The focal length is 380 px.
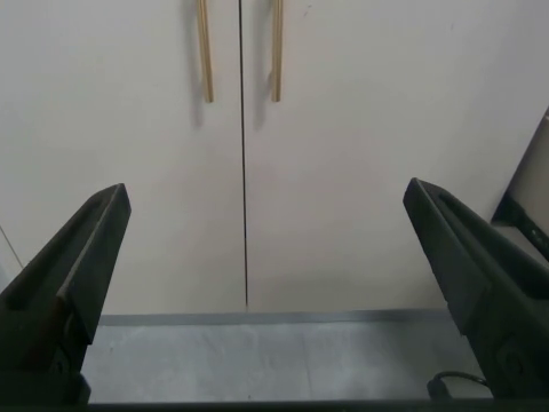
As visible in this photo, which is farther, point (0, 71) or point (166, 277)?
point (166, 277)

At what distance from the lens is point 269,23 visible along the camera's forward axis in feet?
1.259

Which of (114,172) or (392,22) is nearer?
(392,22)

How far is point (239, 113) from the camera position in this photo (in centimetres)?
44.0

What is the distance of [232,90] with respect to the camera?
0.422 m

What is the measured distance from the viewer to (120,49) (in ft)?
1.257

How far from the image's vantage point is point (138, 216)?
1.700 ft

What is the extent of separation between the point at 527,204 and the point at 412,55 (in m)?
0.308

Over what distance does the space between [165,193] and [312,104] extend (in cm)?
22.3

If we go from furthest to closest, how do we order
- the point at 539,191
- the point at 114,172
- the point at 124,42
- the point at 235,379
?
the point at 235,379
the point at 539,191
the point at 114,172
the point at 124,42

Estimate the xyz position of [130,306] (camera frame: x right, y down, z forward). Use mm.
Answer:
(-257, 179, 650)

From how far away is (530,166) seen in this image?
550mm

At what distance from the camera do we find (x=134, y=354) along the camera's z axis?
72.3 cm

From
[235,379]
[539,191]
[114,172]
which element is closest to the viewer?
[114,172]

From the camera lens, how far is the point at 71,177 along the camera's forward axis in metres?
0.469

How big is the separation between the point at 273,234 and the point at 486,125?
1.001 ft

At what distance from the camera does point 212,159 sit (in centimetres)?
47.2

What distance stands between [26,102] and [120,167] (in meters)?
0.126

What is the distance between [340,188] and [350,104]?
0.118m

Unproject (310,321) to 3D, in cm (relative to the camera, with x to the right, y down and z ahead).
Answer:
(7.4, 24.2, 79.7)

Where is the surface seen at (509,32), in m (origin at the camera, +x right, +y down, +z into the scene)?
(0.246, -0.182, 0.418)

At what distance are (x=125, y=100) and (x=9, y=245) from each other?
1.042 feet
